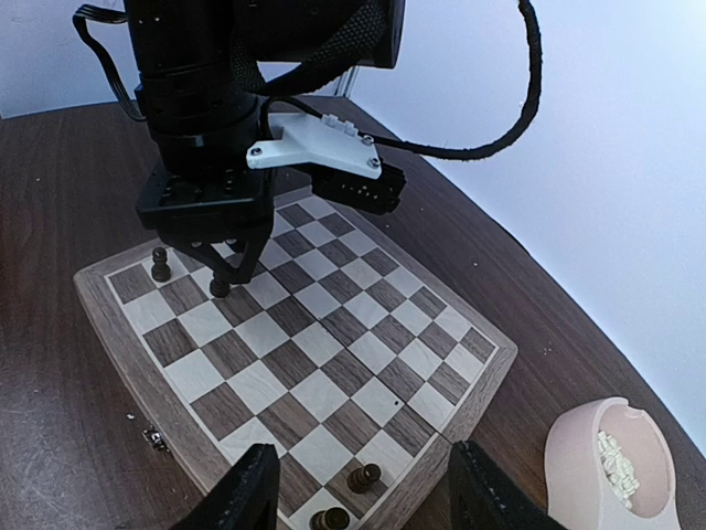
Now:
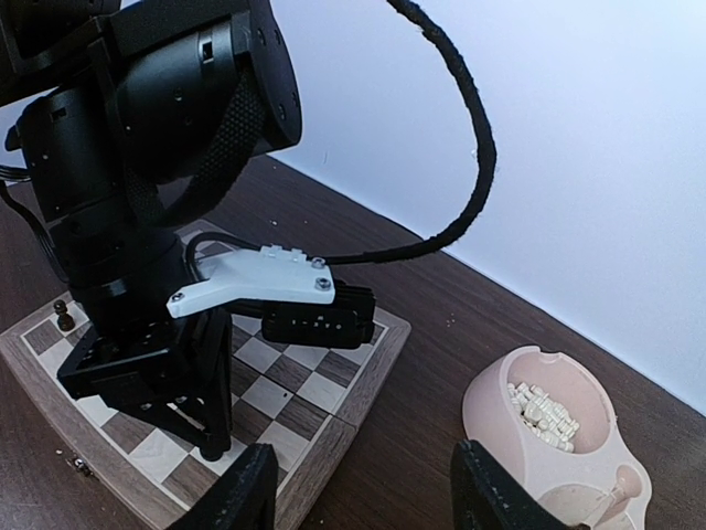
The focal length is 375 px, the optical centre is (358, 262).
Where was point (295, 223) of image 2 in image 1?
[411, 208]
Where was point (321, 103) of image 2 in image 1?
[453, 88]
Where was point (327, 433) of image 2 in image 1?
[431, 451]
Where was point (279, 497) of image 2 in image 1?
[375, 513]
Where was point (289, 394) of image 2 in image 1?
[400, 403]
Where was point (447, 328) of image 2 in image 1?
[543, 356]
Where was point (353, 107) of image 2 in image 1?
[486, 101]
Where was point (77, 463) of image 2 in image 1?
[154, 437]
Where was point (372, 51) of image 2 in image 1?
[518, 49]
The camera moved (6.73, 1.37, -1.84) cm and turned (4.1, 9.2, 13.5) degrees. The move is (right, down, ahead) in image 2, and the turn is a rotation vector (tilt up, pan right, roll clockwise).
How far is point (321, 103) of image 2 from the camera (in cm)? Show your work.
Match in image 1: (453, 88)
Lens distortion: too large to triangulate
Depth: about 66.6 cm
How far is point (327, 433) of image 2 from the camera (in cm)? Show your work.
Match in image 1: (431, 451)
Lens distortion: too large to triangulate
Depth: about 25.1 cm
